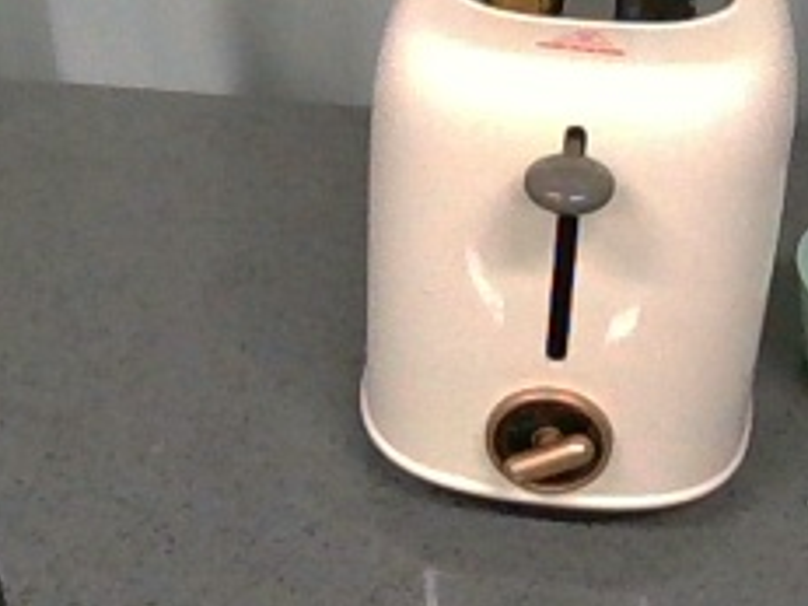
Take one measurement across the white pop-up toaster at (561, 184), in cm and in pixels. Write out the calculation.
Physical size: about 11.9 cm
Opposite edges: (370, 165), (778, 206)
Size in the image = sqrt((778 - 370)^2 + (206 - 165)^2) = 410 px
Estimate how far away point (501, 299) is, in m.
0.41
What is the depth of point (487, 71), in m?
0.38
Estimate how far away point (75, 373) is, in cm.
53.7
